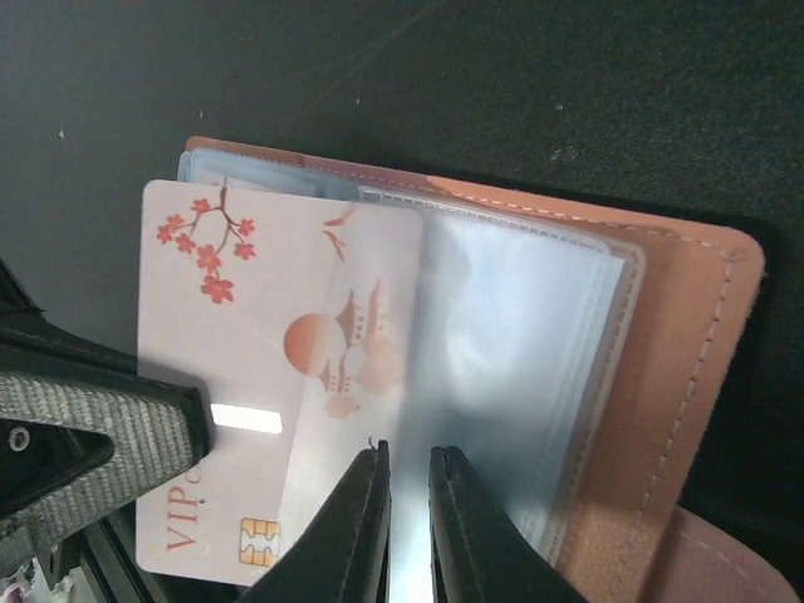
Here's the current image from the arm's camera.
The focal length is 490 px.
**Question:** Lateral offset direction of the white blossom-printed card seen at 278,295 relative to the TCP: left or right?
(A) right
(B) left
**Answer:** (B) left

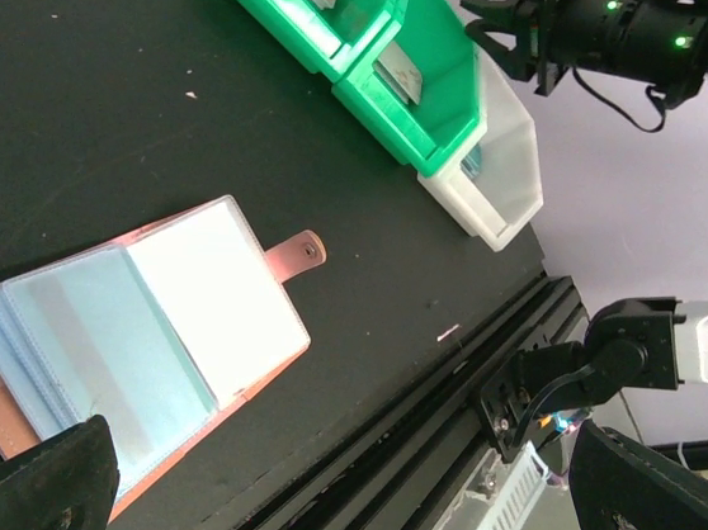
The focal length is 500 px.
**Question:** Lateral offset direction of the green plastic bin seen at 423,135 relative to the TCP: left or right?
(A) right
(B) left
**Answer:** (A) right

